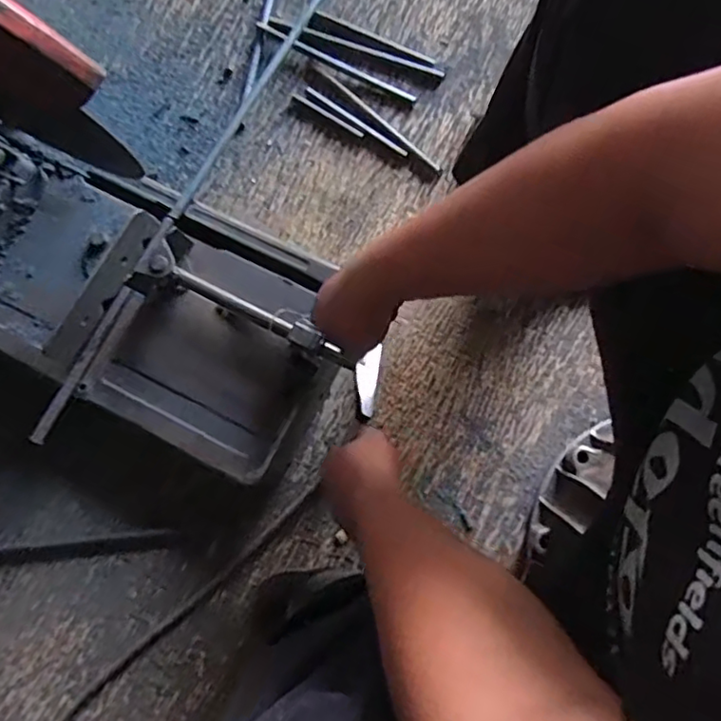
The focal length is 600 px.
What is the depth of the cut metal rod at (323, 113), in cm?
79.5
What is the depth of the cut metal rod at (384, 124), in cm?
79.4
